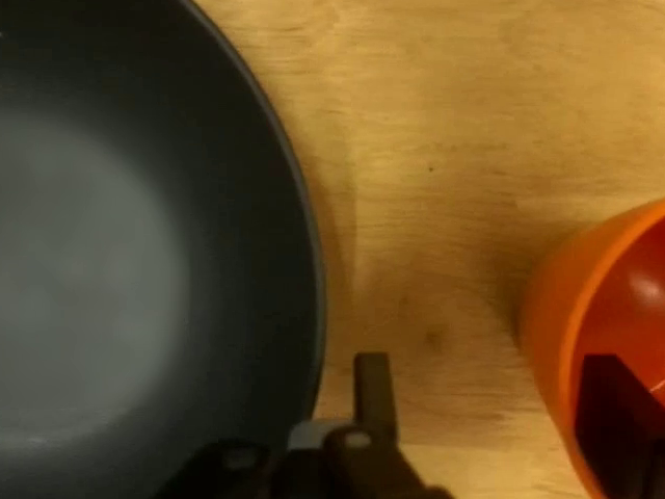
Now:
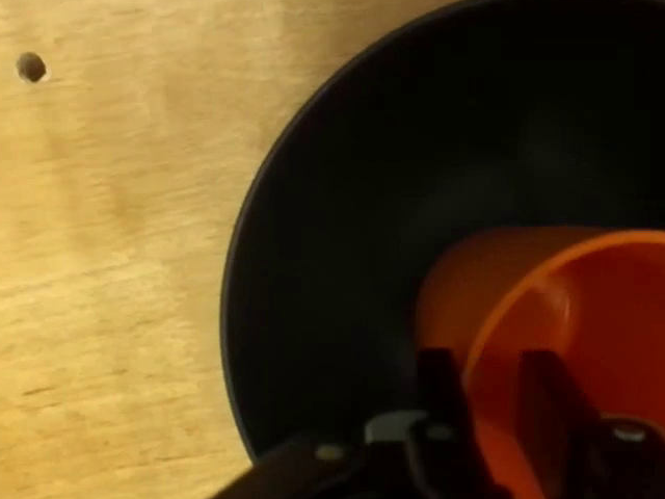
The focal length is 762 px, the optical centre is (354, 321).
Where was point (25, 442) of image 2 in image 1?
out of view
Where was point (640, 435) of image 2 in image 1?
on the gripper
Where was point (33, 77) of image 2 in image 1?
out of view
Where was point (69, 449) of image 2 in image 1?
out of view
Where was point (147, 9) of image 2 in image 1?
out of view
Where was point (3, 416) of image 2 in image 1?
out of view
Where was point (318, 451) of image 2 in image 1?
on the gripper
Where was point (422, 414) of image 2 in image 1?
on the gripper
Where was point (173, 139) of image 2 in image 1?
out of view
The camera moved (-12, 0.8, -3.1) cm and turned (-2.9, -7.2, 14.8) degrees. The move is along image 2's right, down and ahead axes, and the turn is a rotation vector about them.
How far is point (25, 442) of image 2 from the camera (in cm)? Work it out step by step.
Match in image 1: out of view, so can't triangulate
Estimated depth ≈ 27.9 cm
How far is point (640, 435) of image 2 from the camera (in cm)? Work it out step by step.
Match in image 1: it moves with the camera, so can't triangulate
Estimated depth ≈ 12.7 cm
